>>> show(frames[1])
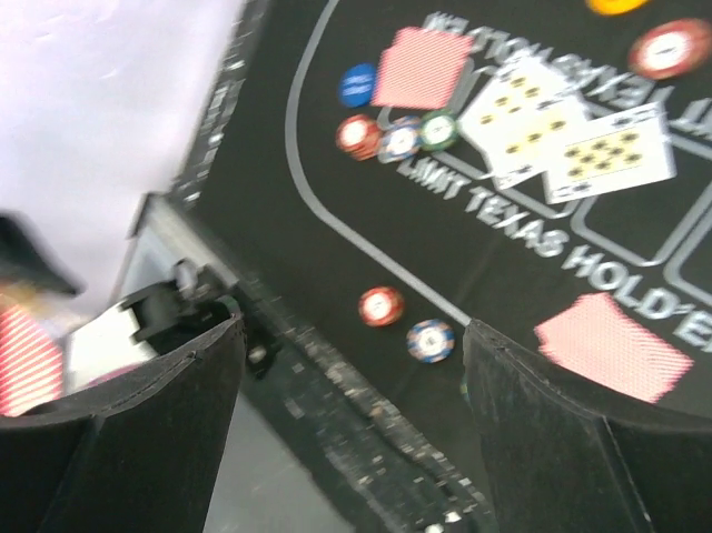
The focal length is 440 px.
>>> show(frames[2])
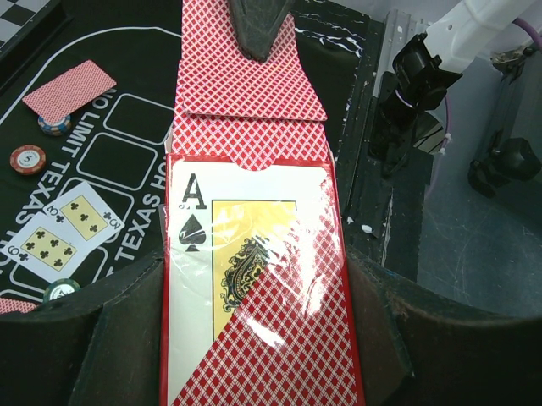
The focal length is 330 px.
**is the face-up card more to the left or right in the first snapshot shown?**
right

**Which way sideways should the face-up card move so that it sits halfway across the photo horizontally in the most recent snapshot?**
right

